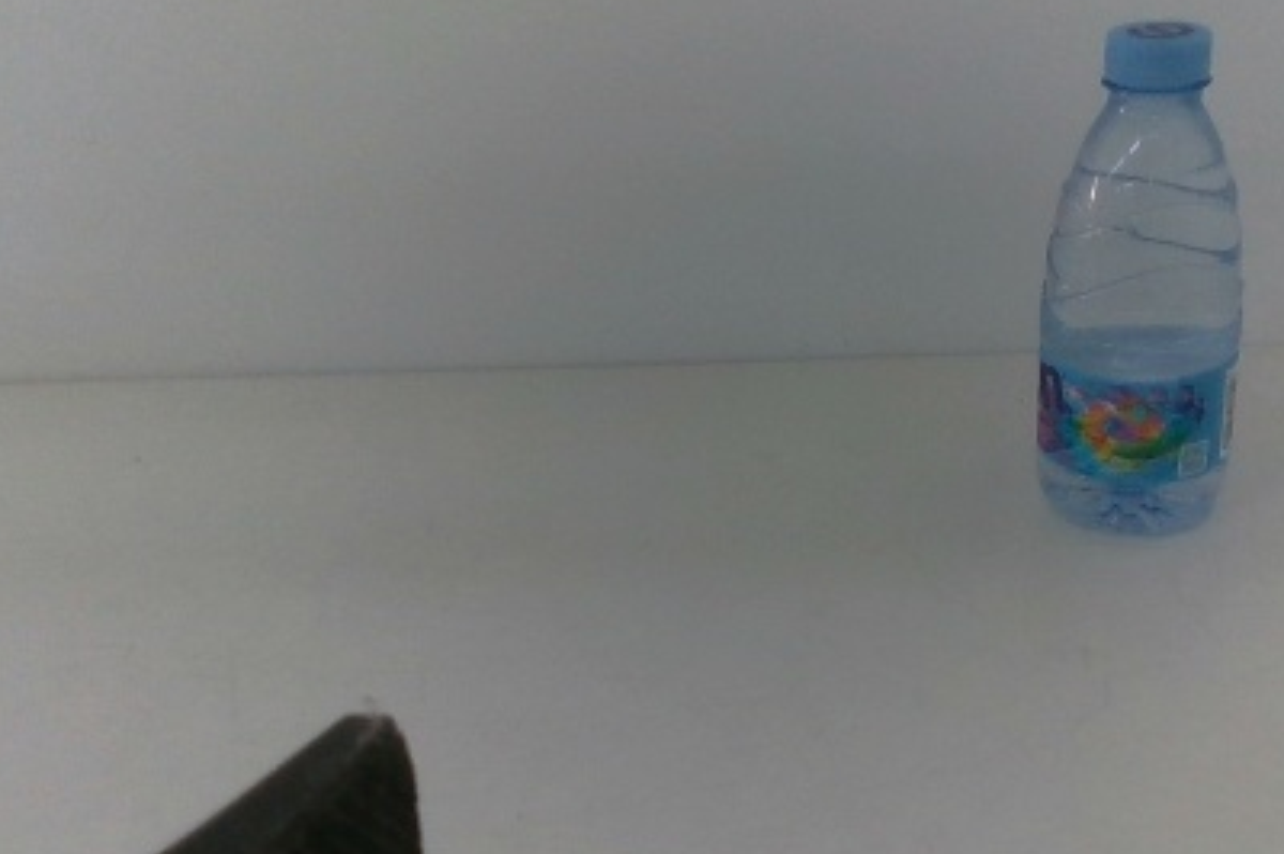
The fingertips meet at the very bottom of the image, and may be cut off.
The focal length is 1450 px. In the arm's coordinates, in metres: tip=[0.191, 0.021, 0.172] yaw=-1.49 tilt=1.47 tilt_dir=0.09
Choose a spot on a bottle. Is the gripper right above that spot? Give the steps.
Bottle: pixel (1144, 245)
Spot straight below the gripper: below the image
Error right in the image ≈ 0.100 m
Error up in the image ≈ 0.338 m
Image right, in the arm's axes = (cos(yaw), sin(yaw)) = (cos(-1.49), sin(-1.49)) = (0.081, -0.997)
Image up, in the arm's axes = (-sin(yaw), cos(yaw)) = (0.997, 0.081)
Move = error right * image right + error up * image up = 0.100 * (0.081, -0.997) + 0.338 * (0.997, 0.081) = (0.345, -0.072) m
Goal = tip + move = (0.191, 0.021) + (0.345, -0.072) = (0.536, -0.051) m
Distance to move = sqrt(0.345^2 + (-0.072)^2) = 0.352 m
Lined up (within 0.02 m)? 0.352 >= 0.02, so no
